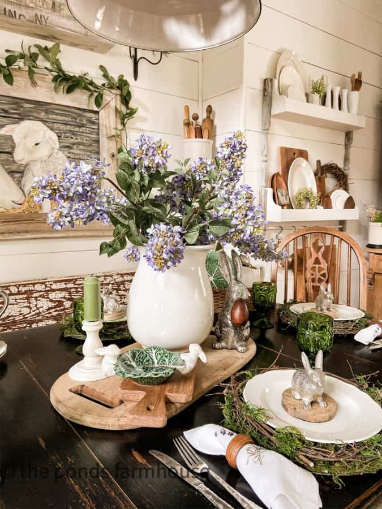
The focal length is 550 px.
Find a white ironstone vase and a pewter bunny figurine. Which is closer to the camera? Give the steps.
White ironstone vase: pixel (171, 302), depth ~ 130.0 cm
Pewter bunny figurine: pixel (232, 294), depth ~ 146.3 cm
Depths: 130.0 < 146.3
Closer to the camera: white ironstone vase
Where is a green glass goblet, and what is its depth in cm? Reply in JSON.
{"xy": [314, 333], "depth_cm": 131.1}
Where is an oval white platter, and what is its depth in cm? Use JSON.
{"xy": [338, 307], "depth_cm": 187.5}
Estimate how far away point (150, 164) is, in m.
1.219
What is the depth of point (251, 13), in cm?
142.6
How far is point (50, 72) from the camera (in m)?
2.296
